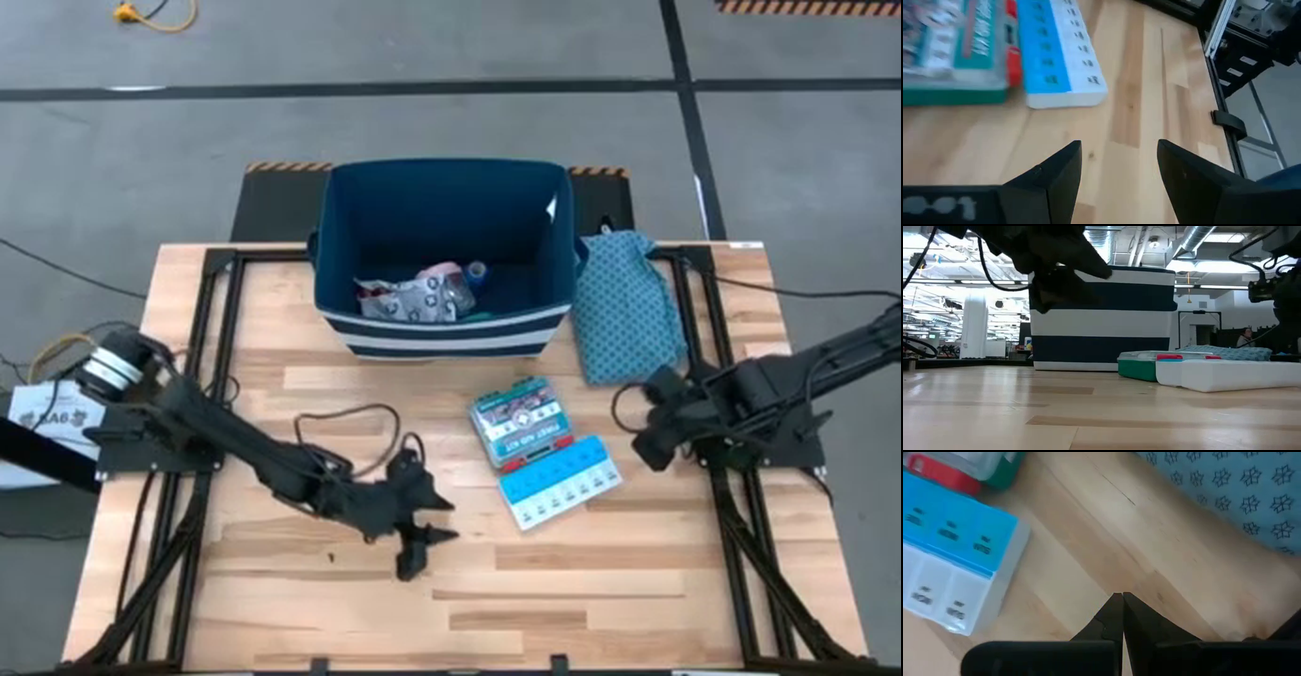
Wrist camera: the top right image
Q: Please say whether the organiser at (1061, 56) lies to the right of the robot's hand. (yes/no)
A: No.
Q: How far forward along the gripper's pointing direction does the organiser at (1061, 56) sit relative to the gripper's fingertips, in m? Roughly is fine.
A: Approximately 0.15 meters.
